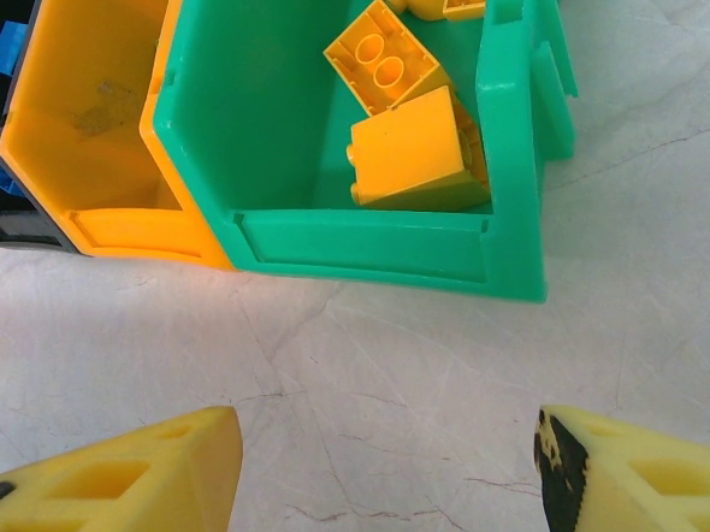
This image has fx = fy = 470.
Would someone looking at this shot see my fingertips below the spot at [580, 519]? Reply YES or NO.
NO
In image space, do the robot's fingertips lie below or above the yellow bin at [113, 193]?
below
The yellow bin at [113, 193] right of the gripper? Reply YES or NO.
NO
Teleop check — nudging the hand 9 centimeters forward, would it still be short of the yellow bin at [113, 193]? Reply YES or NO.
YES
